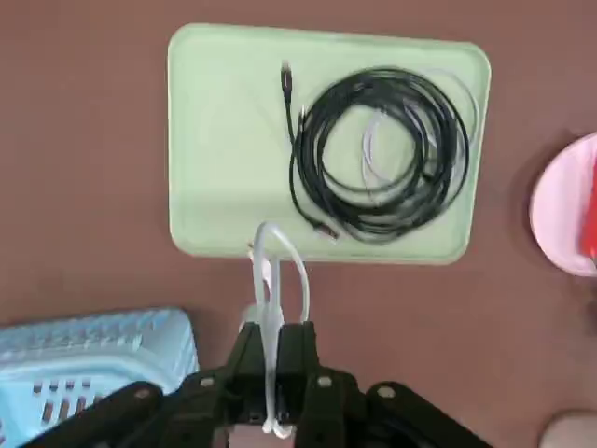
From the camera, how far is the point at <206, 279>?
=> about 18.3 inches
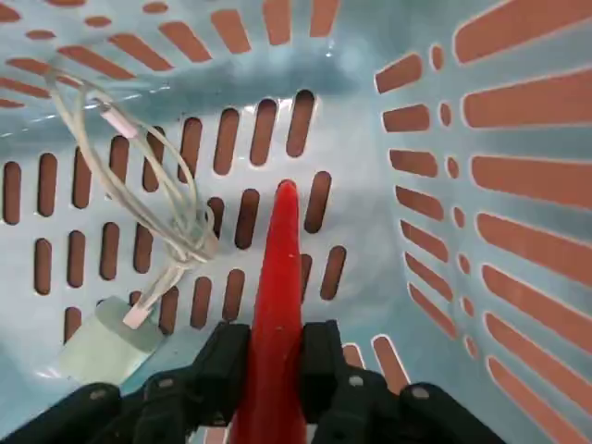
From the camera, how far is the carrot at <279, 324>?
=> about 5.2 inches
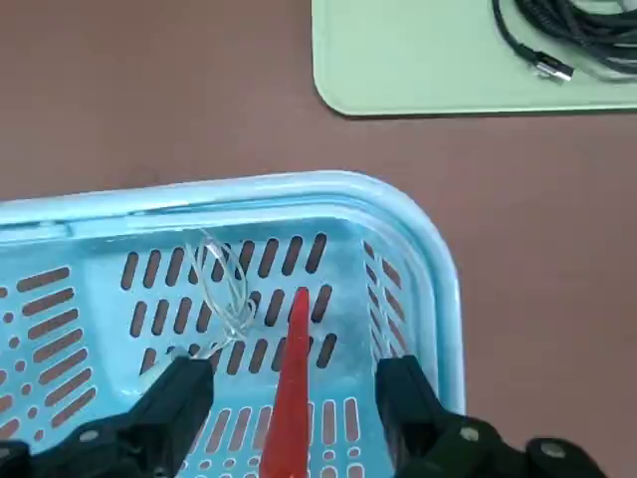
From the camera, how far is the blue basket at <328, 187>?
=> about 6.4 inches
